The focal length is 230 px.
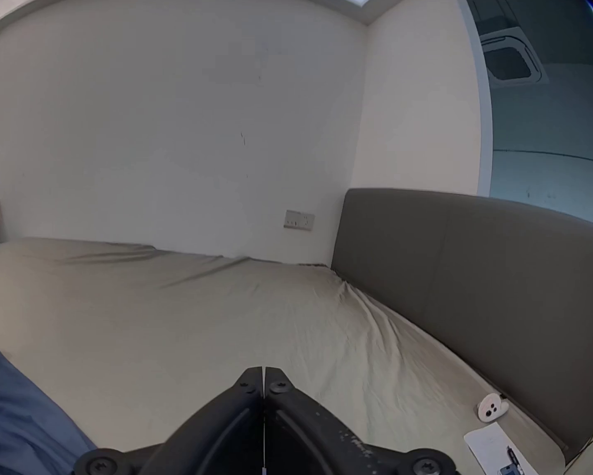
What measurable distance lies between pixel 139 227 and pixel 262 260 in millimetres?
708

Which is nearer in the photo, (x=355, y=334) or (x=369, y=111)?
(x=355, y=334)

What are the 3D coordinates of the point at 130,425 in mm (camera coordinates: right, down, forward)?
(-230, 261, 198)

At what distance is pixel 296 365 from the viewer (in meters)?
0.453

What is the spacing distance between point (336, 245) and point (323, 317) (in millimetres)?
726

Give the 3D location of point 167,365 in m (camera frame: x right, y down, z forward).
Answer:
(-0.241, 0.239, 0.352)

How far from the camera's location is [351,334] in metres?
0.646

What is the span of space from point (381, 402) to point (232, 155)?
1213mm

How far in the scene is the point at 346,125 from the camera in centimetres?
135.6

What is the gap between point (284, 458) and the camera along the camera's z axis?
0.198ft

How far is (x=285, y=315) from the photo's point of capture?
0.691m

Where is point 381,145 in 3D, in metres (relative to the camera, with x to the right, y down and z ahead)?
(0.471, -0.511, 1.192)

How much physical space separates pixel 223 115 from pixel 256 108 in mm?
184

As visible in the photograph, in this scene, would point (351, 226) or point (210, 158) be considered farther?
point (351, 226)

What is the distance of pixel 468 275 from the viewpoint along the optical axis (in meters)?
0.601

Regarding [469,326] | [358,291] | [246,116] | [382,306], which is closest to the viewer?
[469,326]

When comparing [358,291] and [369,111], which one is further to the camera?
[369,111]

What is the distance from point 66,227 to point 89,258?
443 millimetres

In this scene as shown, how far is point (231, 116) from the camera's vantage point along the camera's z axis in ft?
3.709

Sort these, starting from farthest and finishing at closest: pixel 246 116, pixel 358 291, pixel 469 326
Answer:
pixel 246 116
pixel 358 291
pixel 469 326

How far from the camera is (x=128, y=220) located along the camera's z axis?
1025mm

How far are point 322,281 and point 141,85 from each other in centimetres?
143.2

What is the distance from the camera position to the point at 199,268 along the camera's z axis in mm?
952
